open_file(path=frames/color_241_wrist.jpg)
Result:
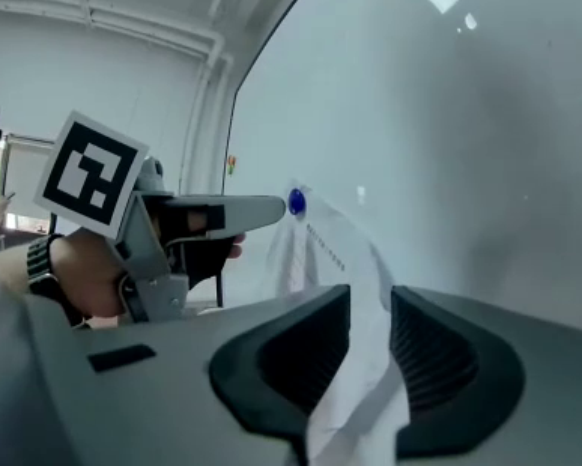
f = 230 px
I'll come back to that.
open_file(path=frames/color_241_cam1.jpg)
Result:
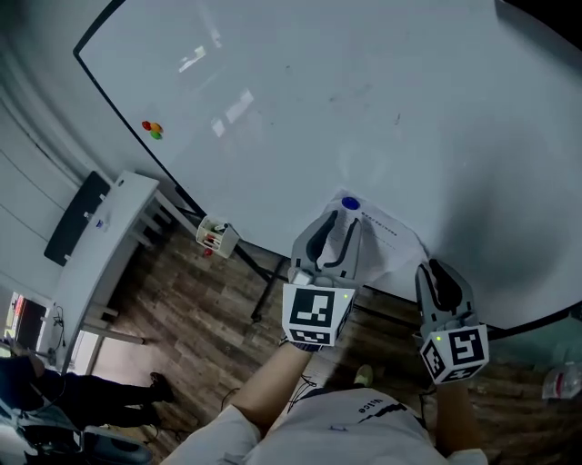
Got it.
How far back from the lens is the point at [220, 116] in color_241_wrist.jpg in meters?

1.992 metres

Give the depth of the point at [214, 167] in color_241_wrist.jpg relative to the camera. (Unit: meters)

2.011 metres

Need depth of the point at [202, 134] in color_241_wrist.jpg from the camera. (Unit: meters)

1.962 metres

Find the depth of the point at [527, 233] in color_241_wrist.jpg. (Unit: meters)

0.065 metres

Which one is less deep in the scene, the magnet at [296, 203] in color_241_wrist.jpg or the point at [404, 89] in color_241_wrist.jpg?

the point at [404, 89] in color_241_wrist.jpg

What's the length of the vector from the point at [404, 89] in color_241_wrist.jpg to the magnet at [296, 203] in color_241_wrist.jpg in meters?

0.159 metres

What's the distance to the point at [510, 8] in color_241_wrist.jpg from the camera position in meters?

0.043 metres

